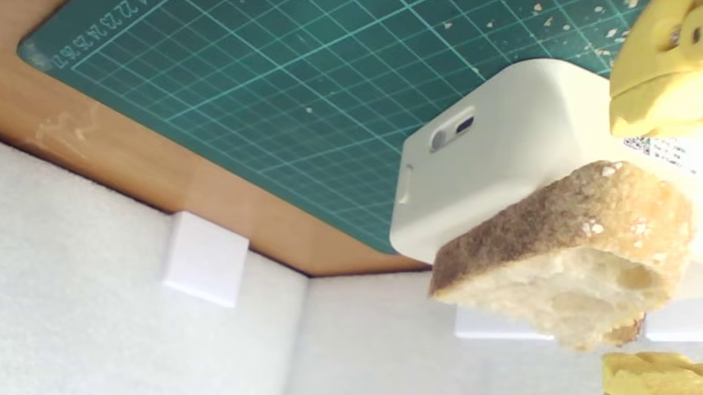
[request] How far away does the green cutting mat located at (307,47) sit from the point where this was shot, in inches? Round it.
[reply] ~11 in
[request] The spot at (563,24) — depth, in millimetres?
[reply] ~242 mm
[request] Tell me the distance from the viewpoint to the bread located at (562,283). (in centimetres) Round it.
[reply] ~25 cm
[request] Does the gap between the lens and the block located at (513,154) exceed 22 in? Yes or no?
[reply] no
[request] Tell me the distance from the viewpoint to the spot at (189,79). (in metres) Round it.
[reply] ~0.32 m
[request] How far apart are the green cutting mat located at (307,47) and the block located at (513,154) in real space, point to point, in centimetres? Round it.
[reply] ~10 cm
